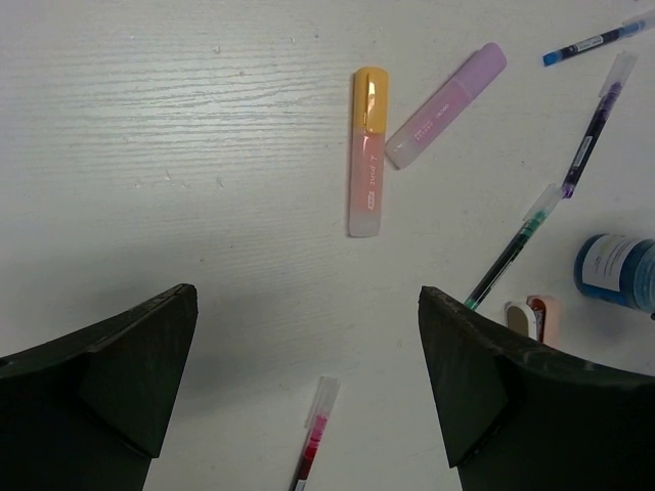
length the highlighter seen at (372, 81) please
I'd say 0.117 meters.

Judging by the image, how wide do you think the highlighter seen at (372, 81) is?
roughly 0.022 meters

